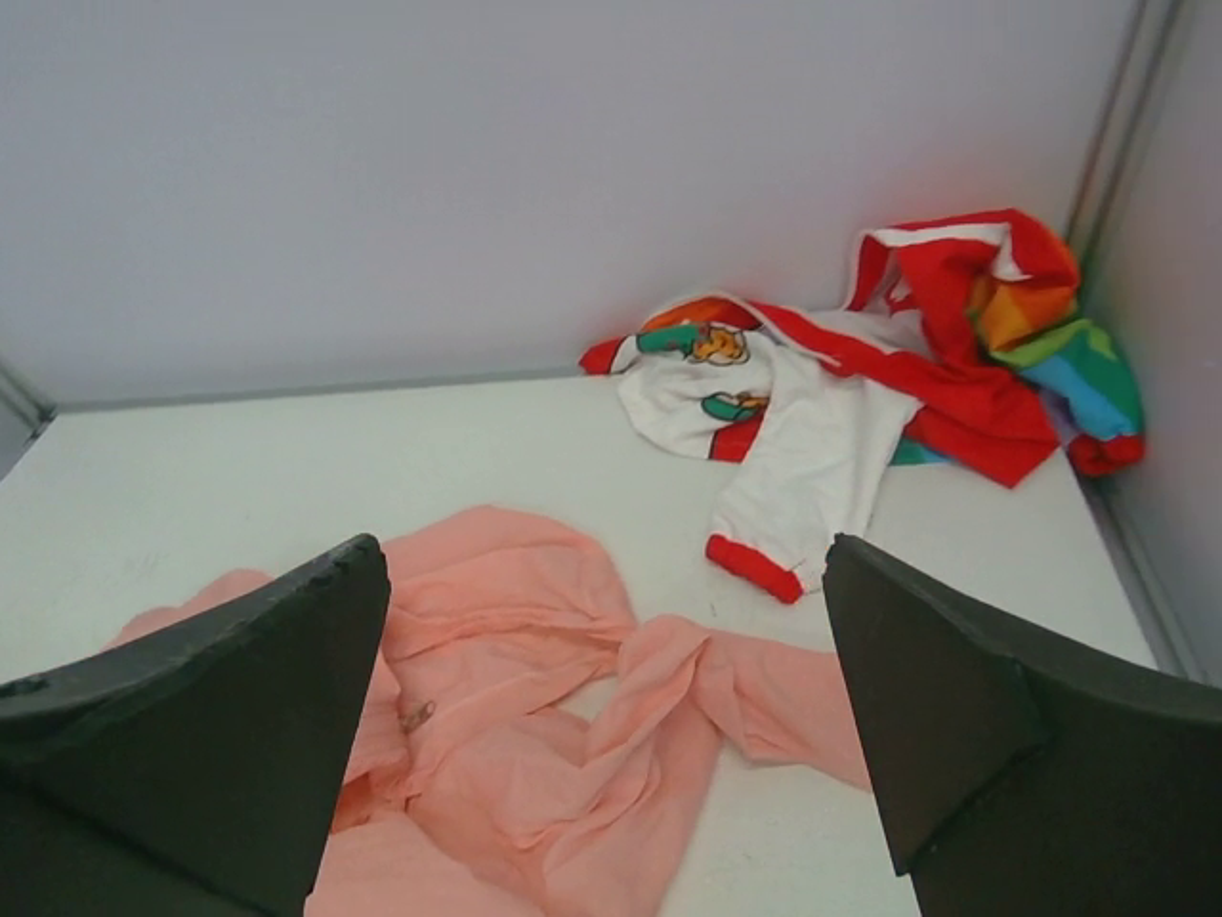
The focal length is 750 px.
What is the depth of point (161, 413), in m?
0.872
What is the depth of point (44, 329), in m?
0.848
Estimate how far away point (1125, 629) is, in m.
0.502
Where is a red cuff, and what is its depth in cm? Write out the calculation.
Position in the image: (745, 562)
Edges: (707, 541), (801, 593)
Span in the image = √((801 − 707)² + (593 − 541)²) = 107 px
Actual span ≈ 8.2 cm
Distance = focal length × actual span / span in the image = 750 × 8.2 / 107 = 57.5 cm
